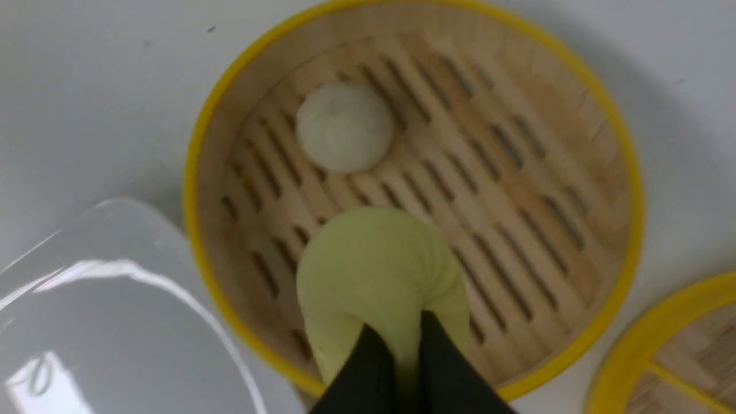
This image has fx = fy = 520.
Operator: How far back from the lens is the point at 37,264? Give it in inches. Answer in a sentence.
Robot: Looking through the camera, the point at 37,264 is about 12.8 inches away.
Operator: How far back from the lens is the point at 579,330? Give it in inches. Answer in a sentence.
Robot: Looking through the camera, the point at 579,330 is about 9.3 inches away.
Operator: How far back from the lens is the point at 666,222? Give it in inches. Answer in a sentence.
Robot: Looking through the camera, the point at 666,222 is about 11.6 inches away.
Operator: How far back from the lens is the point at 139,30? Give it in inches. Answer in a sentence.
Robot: Looking through the camera, the point at 139,30 is about 14.8 inches away.
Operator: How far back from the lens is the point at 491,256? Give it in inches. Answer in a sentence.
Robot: Looking through the camera, the point at 491,256 is about 11.0 inches away.
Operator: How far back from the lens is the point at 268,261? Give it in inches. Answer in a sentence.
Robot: Looking through the camera, the point at 268,261 is about 11.5 inches away.
